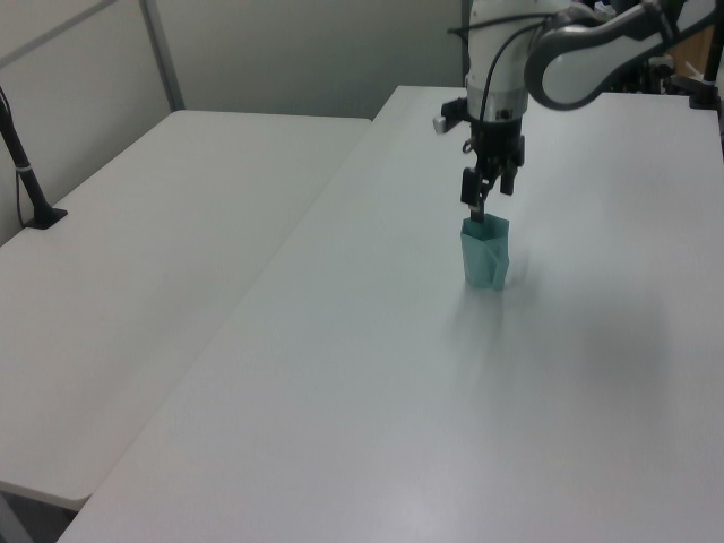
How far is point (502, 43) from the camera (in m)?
0.920
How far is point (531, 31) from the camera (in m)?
0.926
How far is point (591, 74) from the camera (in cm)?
84.2
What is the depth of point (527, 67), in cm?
87.6
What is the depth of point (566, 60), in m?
0.838
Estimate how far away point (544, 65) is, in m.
0.851
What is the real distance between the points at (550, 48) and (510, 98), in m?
0.131
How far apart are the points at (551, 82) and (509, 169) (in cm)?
26.3
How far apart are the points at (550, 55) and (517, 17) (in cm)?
9.4
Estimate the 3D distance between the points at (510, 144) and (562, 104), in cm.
16.0
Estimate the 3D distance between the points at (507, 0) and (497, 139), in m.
0.200
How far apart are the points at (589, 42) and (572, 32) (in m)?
0.035
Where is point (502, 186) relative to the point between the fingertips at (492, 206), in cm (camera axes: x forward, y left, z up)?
2.0, -2.1, 3.6
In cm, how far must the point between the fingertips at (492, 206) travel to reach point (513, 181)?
5.3
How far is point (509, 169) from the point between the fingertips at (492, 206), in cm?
6.8
